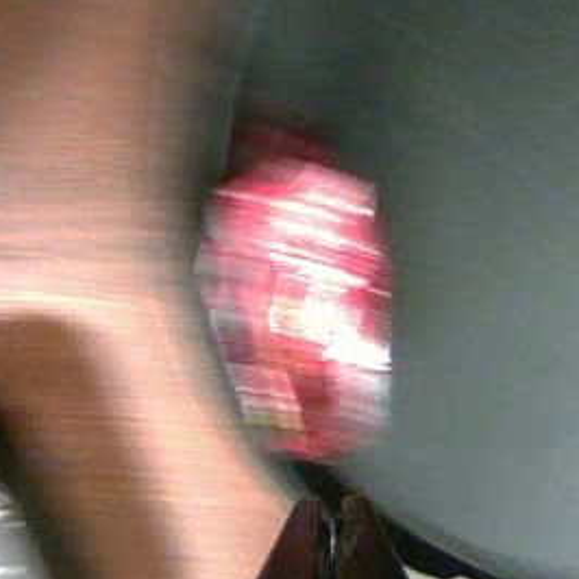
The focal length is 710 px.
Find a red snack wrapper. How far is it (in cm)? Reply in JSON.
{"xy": [292, 273], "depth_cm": 20.4}
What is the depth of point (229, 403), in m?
0.263
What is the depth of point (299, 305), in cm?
20.7
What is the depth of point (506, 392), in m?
0.248
